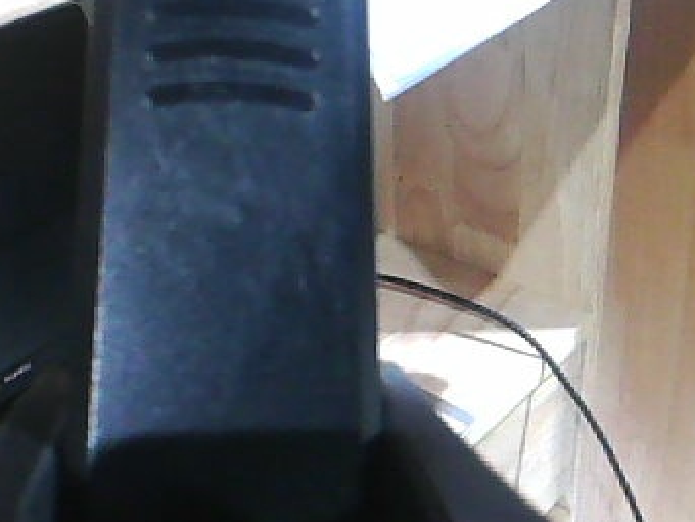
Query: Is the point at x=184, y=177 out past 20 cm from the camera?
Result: no
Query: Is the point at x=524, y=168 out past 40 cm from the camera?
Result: yes
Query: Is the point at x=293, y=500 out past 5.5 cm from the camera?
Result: yes
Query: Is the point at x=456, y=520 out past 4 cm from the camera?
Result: yes
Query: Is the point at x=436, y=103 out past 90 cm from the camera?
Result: no
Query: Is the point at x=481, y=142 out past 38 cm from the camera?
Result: yes
